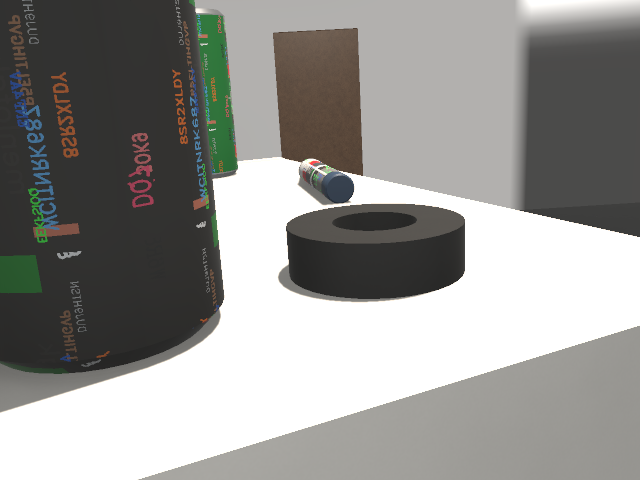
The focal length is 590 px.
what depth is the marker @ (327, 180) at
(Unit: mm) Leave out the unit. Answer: 353
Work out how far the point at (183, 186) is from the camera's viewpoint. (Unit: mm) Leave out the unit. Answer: 157
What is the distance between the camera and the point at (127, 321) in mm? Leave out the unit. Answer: 150
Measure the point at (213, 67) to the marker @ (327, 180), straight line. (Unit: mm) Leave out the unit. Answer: 181
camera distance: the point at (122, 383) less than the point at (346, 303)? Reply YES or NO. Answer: YES.
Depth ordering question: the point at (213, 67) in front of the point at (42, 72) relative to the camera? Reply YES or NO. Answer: NO.
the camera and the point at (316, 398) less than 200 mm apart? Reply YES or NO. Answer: YES.
